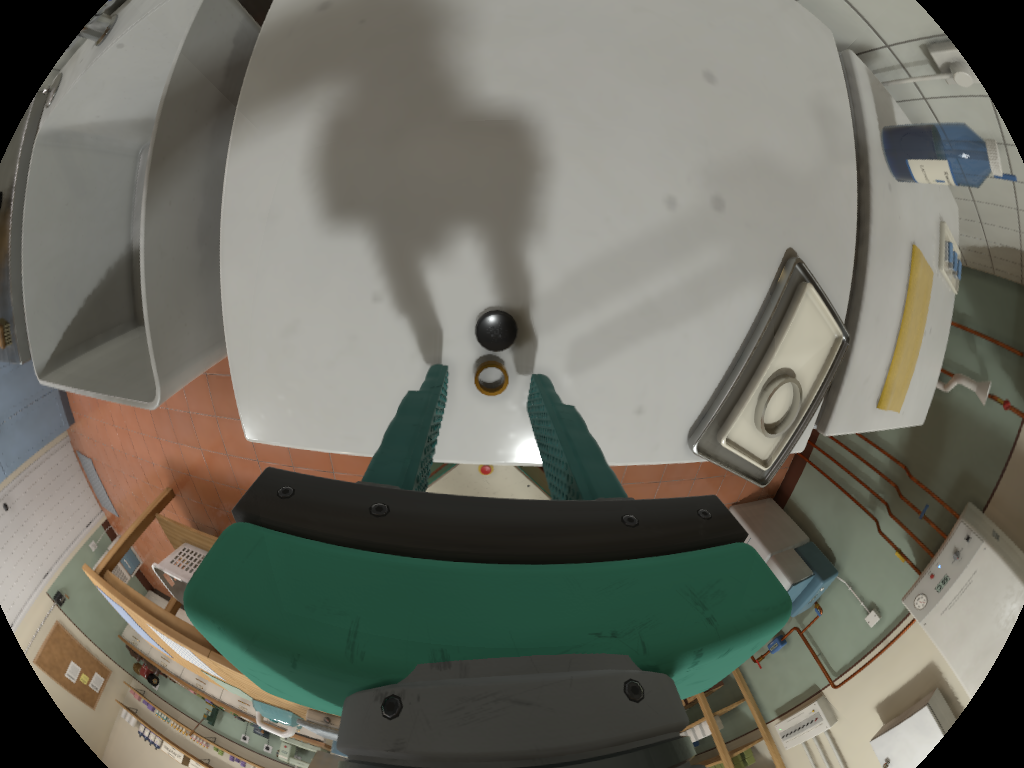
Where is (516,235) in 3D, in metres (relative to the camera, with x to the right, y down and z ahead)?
(0.003, -0.092, 0.195)

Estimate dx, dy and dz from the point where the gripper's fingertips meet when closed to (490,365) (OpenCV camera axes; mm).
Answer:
(1, -14, 10)

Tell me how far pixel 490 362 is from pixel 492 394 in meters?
0.022

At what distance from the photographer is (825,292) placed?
0.222 m

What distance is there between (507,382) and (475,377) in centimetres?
2.1

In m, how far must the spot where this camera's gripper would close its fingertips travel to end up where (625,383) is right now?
0.103

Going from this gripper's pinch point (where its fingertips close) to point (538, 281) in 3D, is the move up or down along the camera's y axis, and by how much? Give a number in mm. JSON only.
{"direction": "up", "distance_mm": 67}

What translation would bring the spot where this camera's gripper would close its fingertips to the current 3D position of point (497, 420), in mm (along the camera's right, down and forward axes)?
(4, 24, 32)

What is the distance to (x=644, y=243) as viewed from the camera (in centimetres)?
20.2

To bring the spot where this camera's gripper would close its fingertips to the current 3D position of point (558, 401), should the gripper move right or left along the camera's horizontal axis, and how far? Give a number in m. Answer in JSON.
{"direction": "right", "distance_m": 0.038}

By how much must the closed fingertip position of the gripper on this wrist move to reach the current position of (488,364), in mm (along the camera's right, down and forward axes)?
(-1, -15, 9)

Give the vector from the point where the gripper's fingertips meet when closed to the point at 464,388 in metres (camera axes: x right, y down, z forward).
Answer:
(-0.018, 0.001, 0.022)

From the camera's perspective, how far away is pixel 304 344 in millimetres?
207

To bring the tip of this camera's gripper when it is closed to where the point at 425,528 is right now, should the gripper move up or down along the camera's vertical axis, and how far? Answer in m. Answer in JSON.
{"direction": "down", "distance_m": 0.028}

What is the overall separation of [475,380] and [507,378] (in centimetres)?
2.1

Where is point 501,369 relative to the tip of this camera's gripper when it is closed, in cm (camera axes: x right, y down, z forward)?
(0.8, -1.1, 1.1)

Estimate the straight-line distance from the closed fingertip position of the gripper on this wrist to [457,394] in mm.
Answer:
33

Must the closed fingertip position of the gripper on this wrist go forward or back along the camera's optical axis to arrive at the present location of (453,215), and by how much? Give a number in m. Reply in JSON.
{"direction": "back", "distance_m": 0.020}

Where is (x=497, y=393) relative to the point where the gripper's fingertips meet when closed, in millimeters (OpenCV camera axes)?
(5, 4, 17)

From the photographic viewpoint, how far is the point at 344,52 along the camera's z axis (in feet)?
0.429
